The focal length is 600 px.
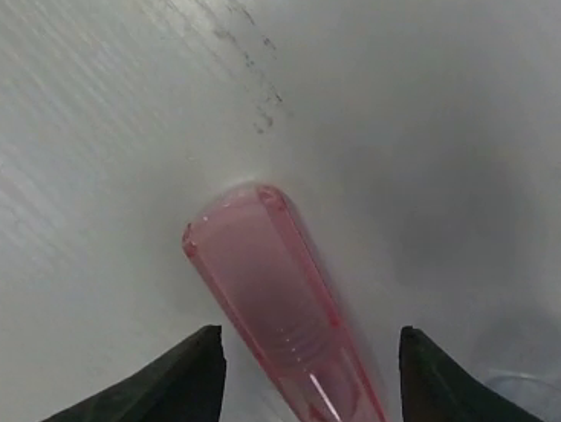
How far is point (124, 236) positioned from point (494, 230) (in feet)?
0.316

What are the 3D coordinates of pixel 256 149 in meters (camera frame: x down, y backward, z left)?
(-0.015, -0.150, 0.006)

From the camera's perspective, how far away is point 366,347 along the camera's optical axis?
0.165 m

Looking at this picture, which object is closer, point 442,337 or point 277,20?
point 277,20

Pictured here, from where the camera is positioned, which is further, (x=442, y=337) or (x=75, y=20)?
(x=442, y=337)

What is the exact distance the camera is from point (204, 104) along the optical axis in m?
0.148

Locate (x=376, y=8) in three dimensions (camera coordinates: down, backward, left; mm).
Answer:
(-46, -141, -22)

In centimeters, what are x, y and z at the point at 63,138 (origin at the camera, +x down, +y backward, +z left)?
(-1.7, -15.0, 5.2)

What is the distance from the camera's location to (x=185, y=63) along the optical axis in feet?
0.476

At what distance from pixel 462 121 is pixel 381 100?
2.1 centimetres

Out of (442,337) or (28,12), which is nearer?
(28,12)

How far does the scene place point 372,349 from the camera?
16.5 centimetres

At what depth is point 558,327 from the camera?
0.535 ft

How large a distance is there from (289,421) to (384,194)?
0.238 ft

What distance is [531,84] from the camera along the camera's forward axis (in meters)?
0.145

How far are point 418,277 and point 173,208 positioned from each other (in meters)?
0.067

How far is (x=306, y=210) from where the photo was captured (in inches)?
6.08

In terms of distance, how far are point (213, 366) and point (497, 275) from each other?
0.080 meters

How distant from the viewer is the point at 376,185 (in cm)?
15.3

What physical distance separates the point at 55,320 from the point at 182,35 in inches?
3.21

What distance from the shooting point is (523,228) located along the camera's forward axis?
0.155 metres
